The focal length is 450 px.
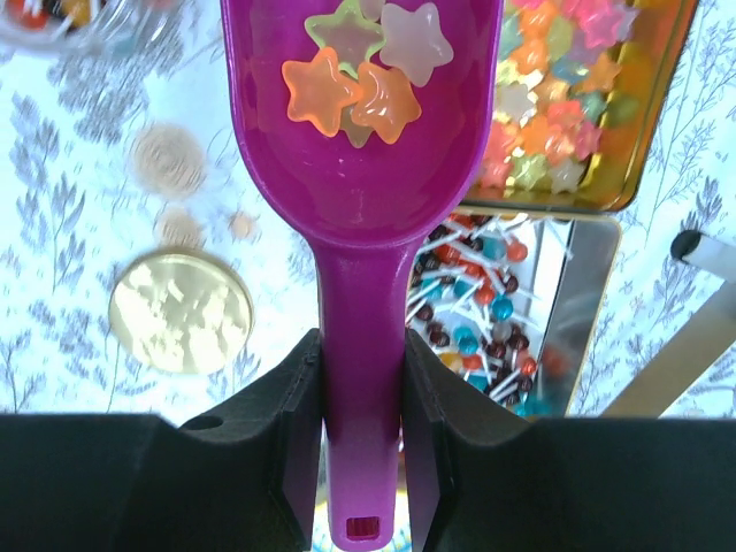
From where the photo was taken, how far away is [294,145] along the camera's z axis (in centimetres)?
10.7

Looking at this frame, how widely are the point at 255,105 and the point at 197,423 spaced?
0.07 meters

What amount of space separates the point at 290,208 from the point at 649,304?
0.31 meters

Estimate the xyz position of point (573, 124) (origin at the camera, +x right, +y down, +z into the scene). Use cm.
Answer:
(11.5, -8.8, 25.2)

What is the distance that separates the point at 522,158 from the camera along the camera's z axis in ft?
0.84

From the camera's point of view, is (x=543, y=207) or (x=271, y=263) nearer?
(x=543, y=207)

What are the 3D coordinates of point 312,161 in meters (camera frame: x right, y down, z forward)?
(-0.013, -0.029, 0.108)

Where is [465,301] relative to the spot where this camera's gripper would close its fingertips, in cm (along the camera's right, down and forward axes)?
(6.3, -0.6, 13.9)

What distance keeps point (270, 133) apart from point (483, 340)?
234mm

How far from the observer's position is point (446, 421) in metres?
0.07

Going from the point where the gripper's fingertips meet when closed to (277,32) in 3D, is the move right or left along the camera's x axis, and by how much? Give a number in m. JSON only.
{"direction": "left", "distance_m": 0.019}

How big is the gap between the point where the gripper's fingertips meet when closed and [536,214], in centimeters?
12.7

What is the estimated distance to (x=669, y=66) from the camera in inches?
8.21

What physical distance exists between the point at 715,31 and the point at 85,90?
0.34 metres

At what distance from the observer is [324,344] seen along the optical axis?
4.57 inches

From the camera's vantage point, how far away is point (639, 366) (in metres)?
0.34

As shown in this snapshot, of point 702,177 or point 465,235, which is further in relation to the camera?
point 702,177

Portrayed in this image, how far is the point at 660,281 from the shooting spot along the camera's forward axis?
0.31 m

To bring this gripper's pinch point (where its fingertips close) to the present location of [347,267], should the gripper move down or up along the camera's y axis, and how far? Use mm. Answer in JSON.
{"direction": "up", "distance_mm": 22}

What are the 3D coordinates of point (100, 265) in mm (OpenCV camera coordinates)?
(-159, -10, 265)

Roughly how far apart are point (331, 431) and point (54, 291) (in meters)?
0.23

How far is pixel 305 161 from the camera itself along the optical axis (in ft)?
0.35

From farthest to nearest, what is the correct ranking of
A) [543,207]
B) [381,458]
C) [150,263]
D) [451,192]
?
[150,263] > [543,207] > [381,458] > [451,192]

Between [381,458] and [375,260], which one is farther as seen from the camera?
[381,458]

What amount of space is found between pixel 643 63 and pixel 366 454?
23.3 centimetres

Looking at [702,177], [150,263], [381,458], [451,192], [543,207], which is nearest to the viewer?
[451,192]

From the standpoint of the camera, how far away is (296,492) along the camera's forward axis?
76 mm
